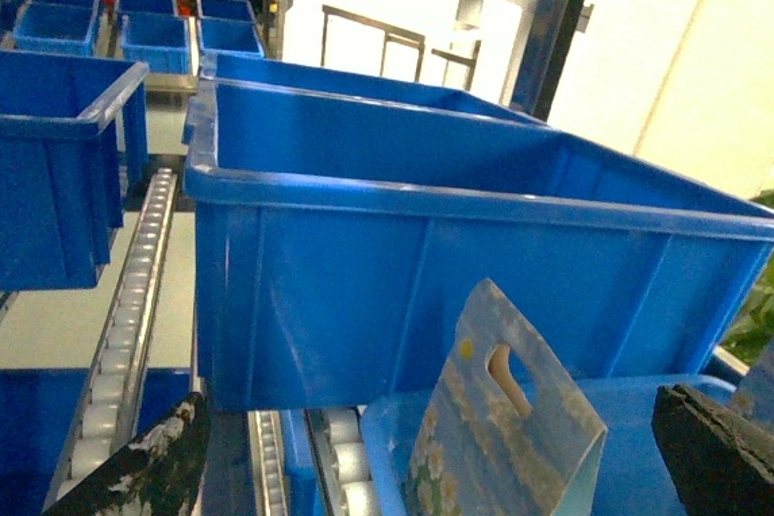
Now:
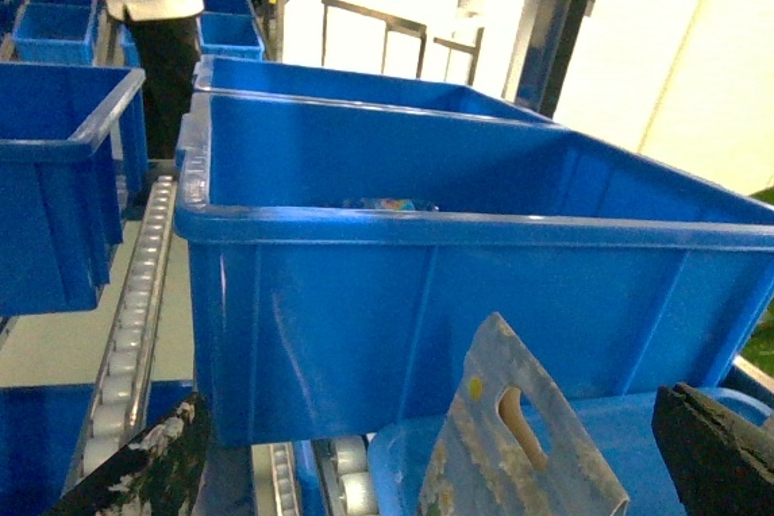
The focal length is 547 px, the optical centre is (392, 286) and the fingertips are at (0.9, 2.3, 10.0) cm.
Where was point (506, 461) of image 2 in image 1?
[494, 413]
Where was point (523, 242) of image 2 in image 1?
[515, 218]
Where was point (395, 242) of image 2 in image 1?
[393, 211]
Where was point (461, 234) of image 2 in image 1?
[456, 207]
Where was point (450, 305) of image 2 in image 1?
[443, 279]
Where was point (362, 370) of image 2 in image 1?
[357, 341]
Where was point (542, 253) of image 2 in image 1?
[532, 230]
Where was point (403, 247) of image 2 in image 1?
[400, 218]
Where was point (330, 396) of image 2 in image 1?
[325, 367]
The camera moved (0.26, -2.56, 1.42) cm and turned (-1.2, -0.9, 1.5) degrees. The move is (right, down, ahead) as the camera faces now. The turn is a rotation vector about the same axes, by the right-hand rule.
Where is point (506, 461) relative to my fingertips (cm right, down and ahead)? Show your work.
In image 1: (494, 413)
Lens distortion: small
Without the rotation = (494, 413) rotated by (1.2, 0.9, -1.5) degrees = (506, 399)
Shift in y = 399 - 461 = -62 px
Pixels from centre = 399 - 286 = 113 px
Depth = (focal length · move down - pixels from centre · move ahead) / shift = (547 · (-2.56) - 113 · 1.42) / (-62) = (-1400.32 - 160.46) / (-62) = -1560.78 / (-62) = 25.2 cm
Right of the camera = (x - centre x) · depth / focal length = (506 - 392) · 25.2 / 547 = 5.3 cm
Down from the camera = (y - centre y) · depth / focal length = (461 - 286) · 25.2 / 547 = 8.1 cm
Offset = (right, down, depth) - fingertips = (5.3, 8.1, 25.2) - (0.9, 2.3, 10.0) = (4.4, 5.8, 15.2) cm
Would the fingertips close on that exact spot? no
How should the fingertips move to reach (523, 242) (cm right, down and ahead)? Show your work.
In image 1: (515, 218)
Lens distortion: small
Without the rotation = (515, 218) rotated by (1.2, 0.9, -1.5) degrees = (522, 203)
Shift in y = 203 - 242 = -39 px
Pixels from centre = 203 - 286 = -83 px
Depth = (focal length · move down - pixels from centre · move ahead) / shift = (547 · (-2.56) - (-83) · 1.42) / (-39) = (-1400.32 - (-117.86)) / (-39) = -1282.46 / (-39) = 32.9 cm
Right of the camera = (x - centre x) · depth / focal length = (523 - 392) · 32.9 / 547 = 7.9 cm
Down from the camera = (y - centre y) · depth / focal length = (242 - 286) · 32.9 / 547 = -2.6 cm
Offset = (right, down, depth) - fingertips = (7.9, -2.6, 32.9) - (0.9, 2.3, 10.0) = (7.0, -4.9, 22.9) cm
Would the fingertips close on that exact spot? no
